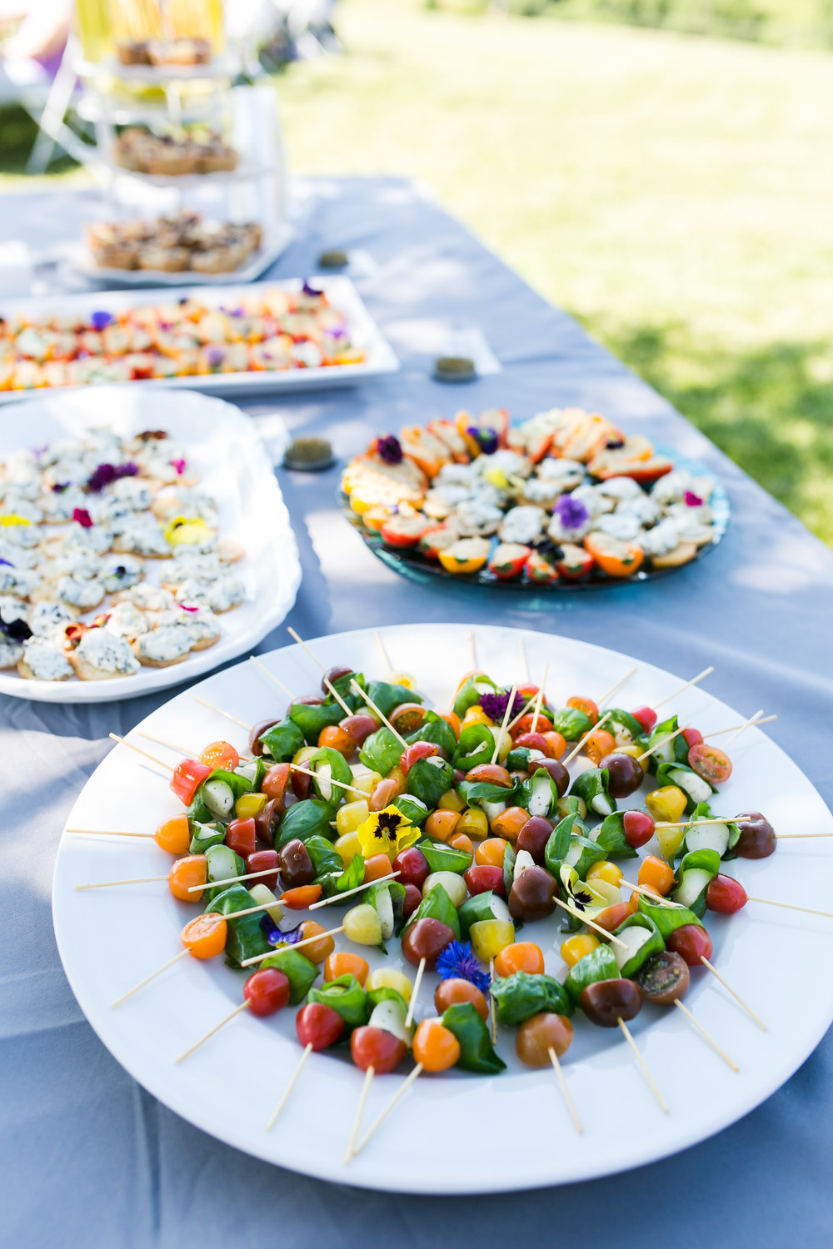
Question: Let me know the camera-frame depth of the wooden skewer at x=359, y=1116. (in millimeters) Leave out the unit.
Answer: 609

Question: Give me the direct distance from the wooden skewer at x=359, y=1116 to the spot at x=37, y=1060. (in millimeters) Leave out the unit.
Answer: 199

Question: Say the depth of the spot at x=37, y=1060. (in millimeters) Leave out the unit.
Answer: 699

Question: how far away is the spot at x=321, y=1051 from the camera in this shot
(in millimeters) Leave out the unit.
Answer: 666

